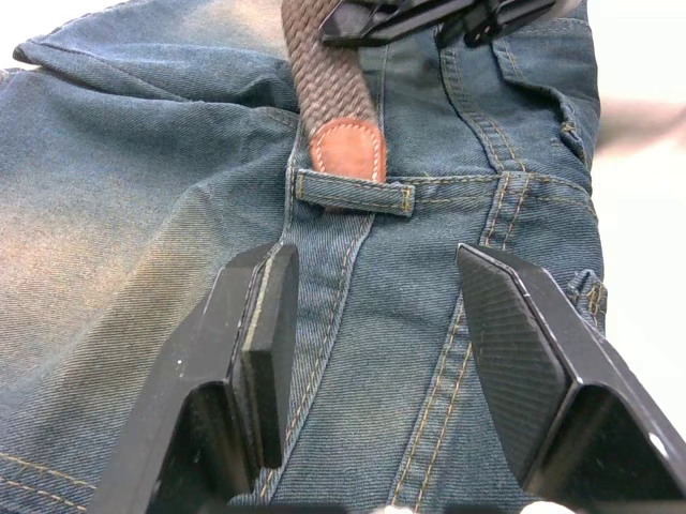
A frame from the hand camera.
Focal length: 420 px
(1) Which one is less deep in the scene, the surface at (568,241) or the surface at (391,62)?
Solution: Looks like the surface at (568,241).
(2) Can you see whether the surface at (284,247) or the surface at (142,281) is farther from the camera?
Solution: The surface at (142,281) is farther.
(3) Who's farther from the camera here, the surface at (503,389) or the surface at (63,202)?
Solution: It would be the surface at (63,202).
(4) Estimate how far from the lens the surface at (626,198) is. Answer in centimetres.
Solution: It's 20.0 centimetres away.
